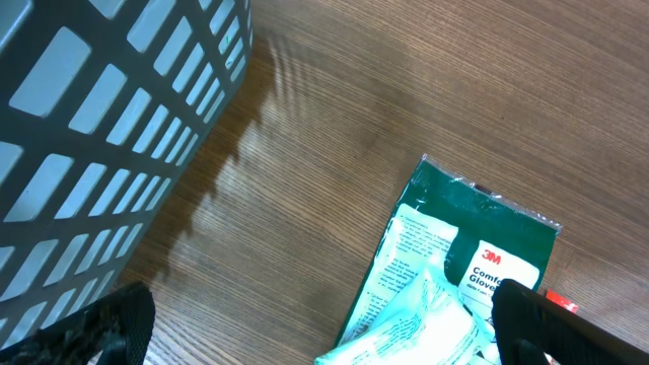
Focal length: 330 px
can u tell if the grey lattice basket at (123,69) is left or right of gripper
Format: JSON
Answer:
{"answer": "left"}
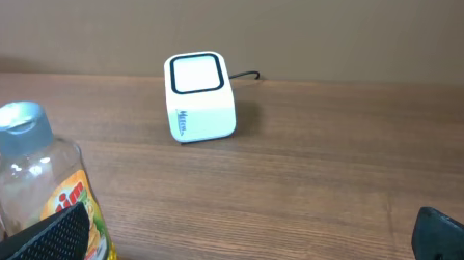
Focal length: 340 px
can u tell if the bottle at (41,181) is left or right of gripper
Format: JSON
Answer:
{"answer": "left"}
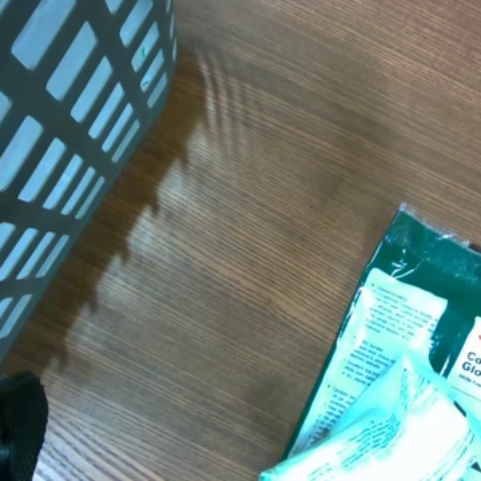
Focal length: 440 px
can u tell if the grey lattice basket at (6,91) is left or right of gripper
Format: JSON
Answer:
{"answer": "left"}
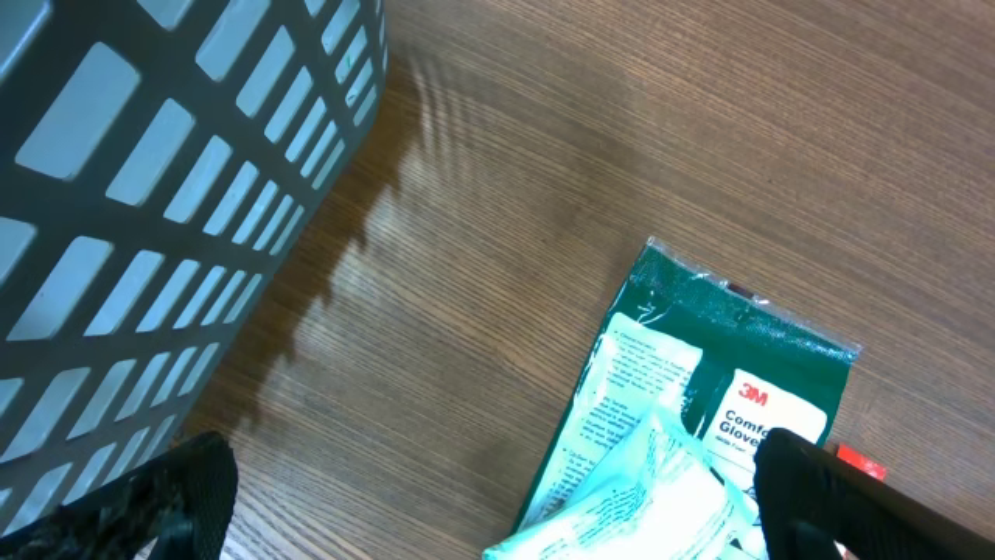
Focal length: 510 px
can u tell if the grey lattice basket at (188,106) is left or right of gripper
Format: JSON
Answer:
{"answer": "left"}
